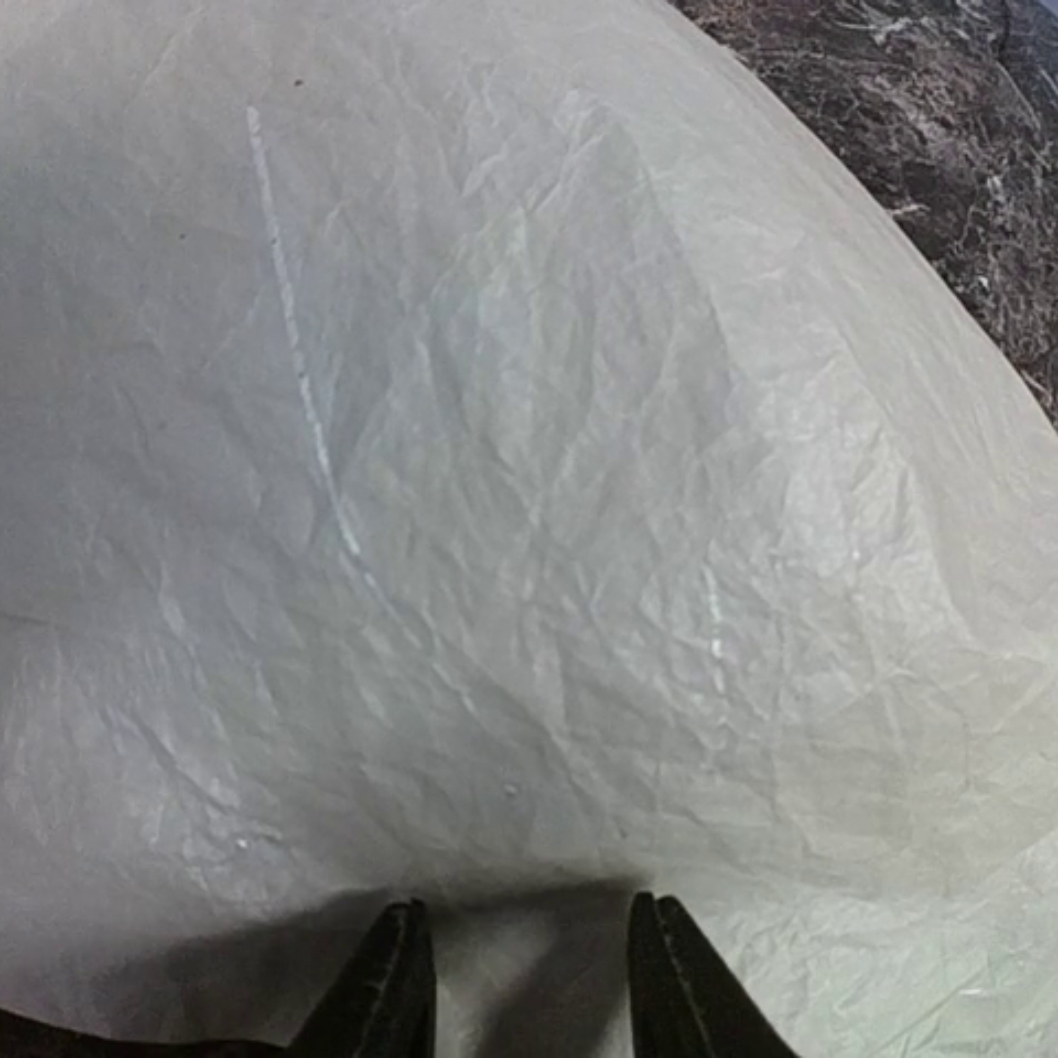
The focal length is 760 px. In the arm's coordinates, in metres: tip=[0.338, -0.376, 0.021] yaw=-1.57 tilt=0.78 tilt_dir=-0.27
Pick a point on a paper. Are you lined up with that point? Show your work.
Paper: pixel (413, 452)
Going straight down, the gripper lands at: (530, 931)
Error right in the picture ≈ -0.018 m
Error up in the picture ≈ 0.064 m
Picture right, in the arm's axes = (cos(yaw), sin(yaw)) = (cos(-1.57), sin(-1.57)) = (0.001, -1.000)
Picture up, in the arm's axes = (-sin(yaw), cos(yaw)) = (1.000, 0.001)
Move = error right × picture right + error up × picture up = -0.018 × (0.001, -1.000) + 0.064 × (1.000, 0.001) = (0.064, 0.018) m
Target = tip + move = (0.338, -0.376) + (0.064, 0.018) = (0.402, -0.358) m
Length of the move = √(0.064² + 0.018²) = 0.066 m
Lined up (within 0.02 m)? 0.066 ≥ 0.02, so no
